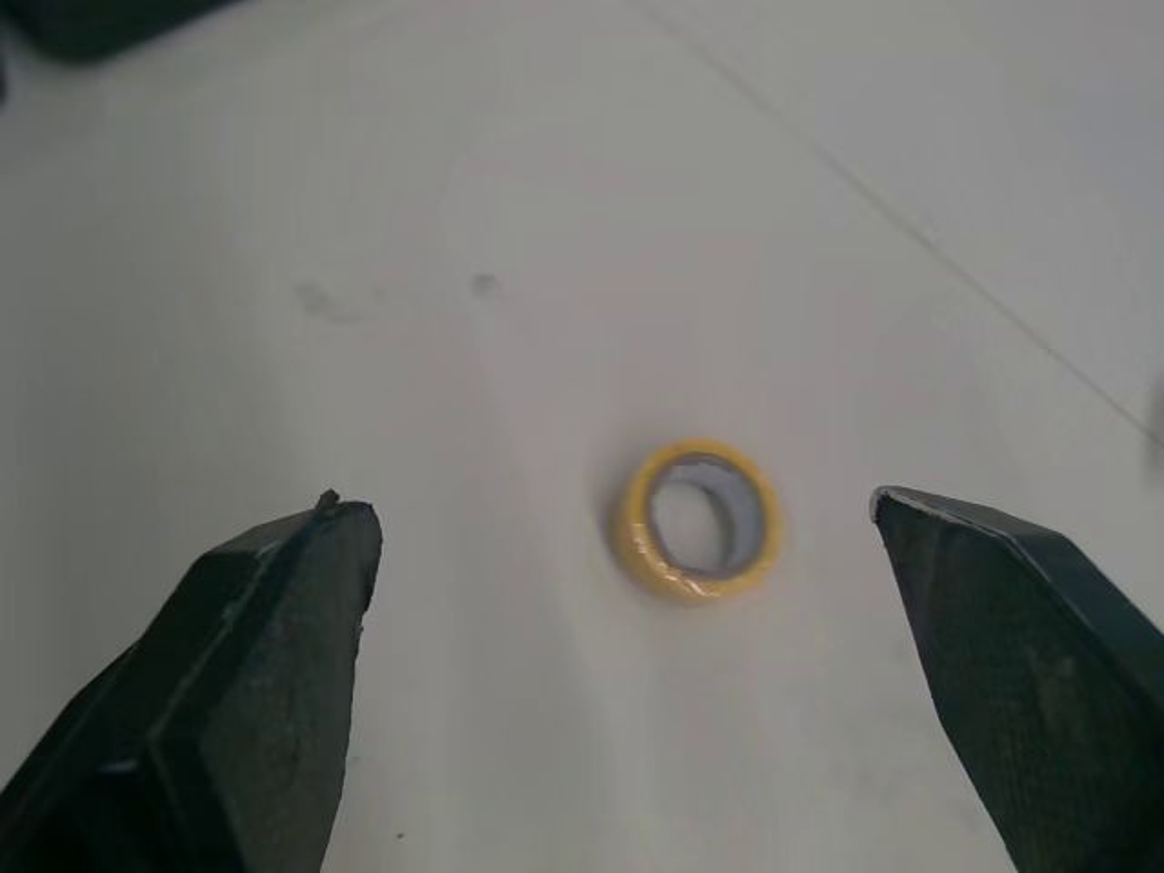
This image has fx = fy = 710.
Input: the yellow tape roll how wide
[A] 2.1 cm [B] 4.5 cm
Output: [B]
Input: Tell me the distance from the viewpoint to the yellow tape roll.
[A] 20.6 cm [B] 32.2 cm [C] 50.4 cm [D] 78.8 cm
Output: [A]
